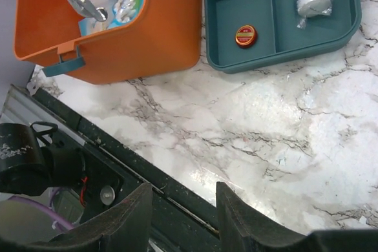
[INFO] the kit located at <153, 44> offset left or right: 3.6 centimetres to the left
